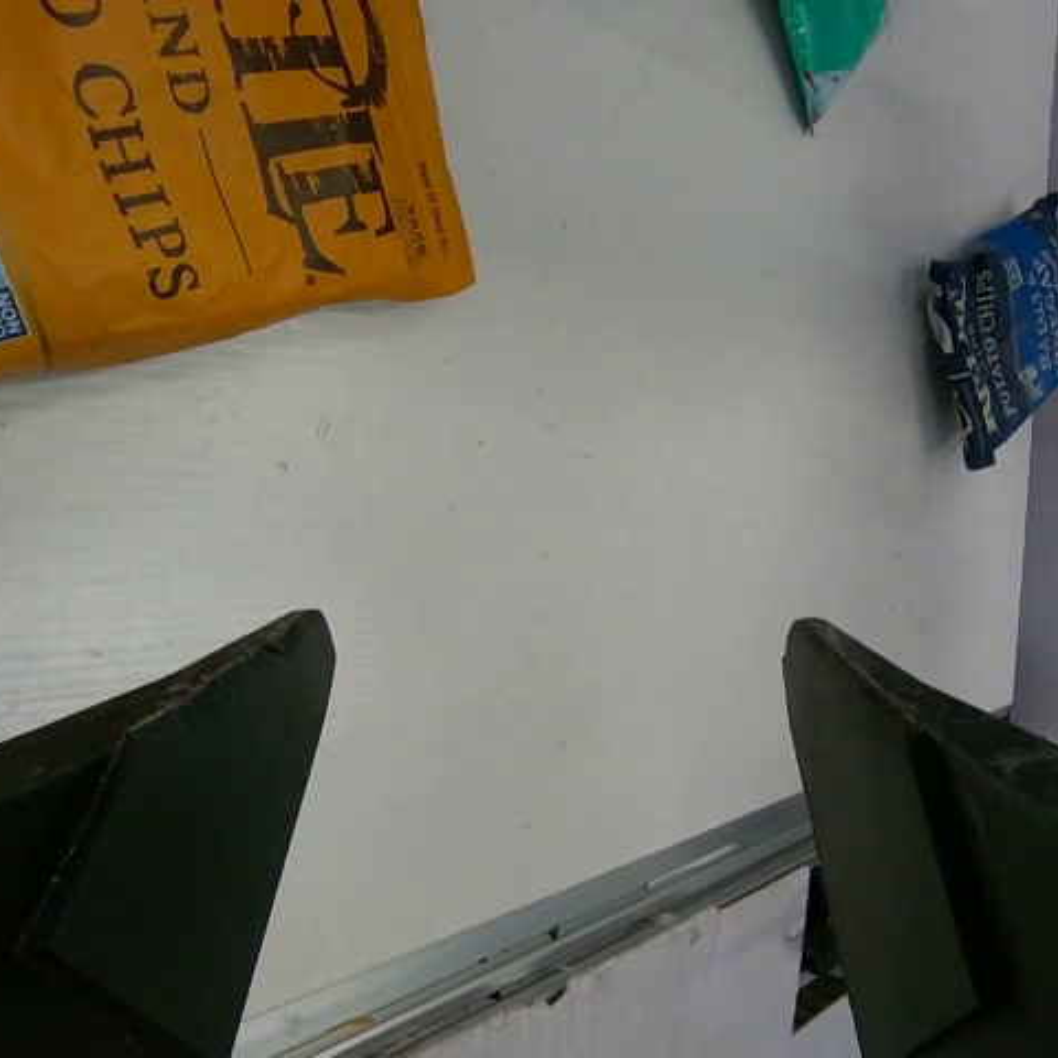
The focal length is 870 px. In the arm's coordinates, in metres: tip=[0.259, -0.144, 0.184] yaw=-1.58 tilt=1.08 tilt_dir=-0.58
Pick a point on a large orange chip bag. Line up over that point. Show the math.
Large orange chip bag: pixel (139, 177)
Spot straight below the gripper: (184, 572)
Offset right in the image ~ -0.026 m
Offset up in the image ~ 0.103 m
Image right, in the arm's axes = (cos(yaw), sin(yaw)) = (cos(-1.58), sin(-1.58)) = (-0.009, -1.000)
Image up, in the arm's axes = (-sin(yaw), cos(yaw)) = (1.000, -0.009)
Move = offset right * image right + offset up * image up = -0.026 * (-0.009, -1.000) + 0.103 * (1.000, -0.009) = (0.103, 0.025) m
Target = tip + move = (0.259, -0.144) + (0.103, 0.025) = (0.362, -0.119) m
Distance to move = sqrt(0.103**2 + 0.025**2) = 0.106 m
Lined up already (within 0.02 m)? 0.106 >= 0.02, so no
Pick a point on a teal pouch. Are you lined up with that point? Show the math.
Teal pouch: pixel (818, 49)
Spot straight below the gripper: (184, 572)
Offset right in the image ~ 0.311 m
Offset up in the image ~ 0.257 m
Image right, in the arm's axes = (cos(yaw), sin(yaw)) = (cos(-1.58), sin(-1.58)) = (-0.009, -1.000)
Image up, in the arm's axes = (-sin(yaw), cos(yaw)) = (1.000, -0.009)
Move = offset right * image right + offset up * image up = 0.311 * (-0.009, -1.000) + 0.257 * (1.000, -0.009) = (0.254, -0.313) m
Target = tip + move = (0.259, -0.144) + (0.254, -0.313) = (0.513, -0.457) m
Distance to move = sqrt(0.254**2 + (-0.313)**2) = 0.403 m
Lined up (within 0.02 m)? 0.403 >= 0.02, so no
